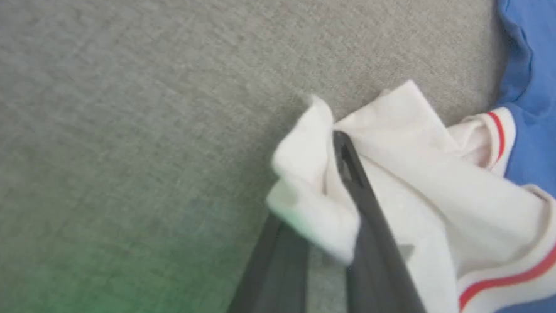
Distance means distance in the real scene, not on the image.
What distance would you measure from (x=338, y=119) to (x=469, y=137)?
55 millimetres

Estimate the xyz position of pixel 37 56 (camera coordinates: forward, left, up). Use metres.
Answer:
(0.076, 0.057, 0.024)

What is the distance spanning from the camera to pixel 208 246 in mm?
87

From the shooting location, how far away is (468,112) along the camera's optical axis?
0.422 ft

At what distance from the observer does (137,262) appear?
8.2 cm

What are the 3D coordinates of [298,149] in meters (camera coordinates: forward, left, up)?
(0.075, -0.005, 0.002)

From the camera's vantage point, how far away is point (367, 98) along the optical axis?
10.9 centimetres

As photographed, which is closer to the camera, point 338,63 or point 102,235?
point 102,235

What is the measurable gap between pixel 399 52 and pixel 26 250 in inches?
5.09

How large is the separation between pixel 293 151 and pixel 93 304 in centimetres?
5.8

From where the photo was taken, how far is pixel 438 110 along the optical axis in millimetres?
121

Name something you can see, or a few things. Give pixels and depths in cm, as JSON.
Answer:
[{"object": "bunched white sleeve", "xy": [416, 169], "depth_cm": 9.6}]

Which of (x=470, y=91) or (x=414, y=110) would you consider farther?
(x=470, y=91)

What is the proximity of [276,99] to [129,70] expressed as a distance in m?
0.041

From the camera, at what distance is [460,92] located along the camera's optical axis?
128 mm

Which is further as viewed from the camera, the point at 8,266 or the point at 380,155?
the point at 380,155

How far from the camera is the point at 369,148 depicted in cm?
9.9

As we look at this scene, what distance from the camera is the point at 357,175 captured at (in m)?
0.081
